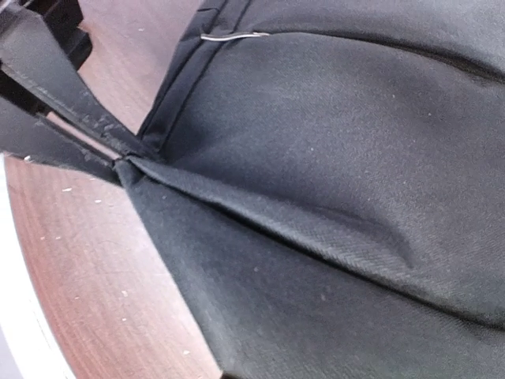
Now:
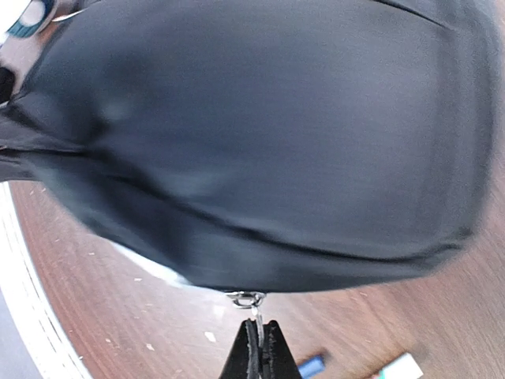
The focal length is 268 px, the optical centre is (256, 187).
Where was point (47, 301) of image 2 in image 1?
[64, 358]
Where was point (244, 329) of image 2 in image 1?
on the gripper
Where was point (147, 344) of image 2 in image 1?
out of view
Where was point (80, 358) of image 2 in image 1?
out of view
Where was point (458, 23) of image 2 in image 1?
out of view
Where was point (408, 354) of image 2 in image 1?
out of view
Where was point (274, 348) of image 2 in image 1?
on the gripper
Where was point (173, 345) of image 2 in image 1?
out of view
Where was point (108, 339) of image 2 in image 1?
out of view
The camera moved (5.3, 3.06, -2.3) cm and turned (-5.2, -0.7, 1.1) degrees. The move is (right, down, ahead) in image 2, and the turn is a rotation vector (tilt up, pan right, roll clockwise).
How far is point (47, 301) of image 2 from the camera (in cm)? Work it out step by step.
In image 1: (64, 358)
Lens distortion: too large to triangulate
Depth by eye ≈ 23.3 cm
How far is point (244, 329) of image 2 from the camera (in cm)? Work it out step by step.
In image 1: it moves with the camera, so can't triangulate
Depth by eye ≈ 8.2 cm
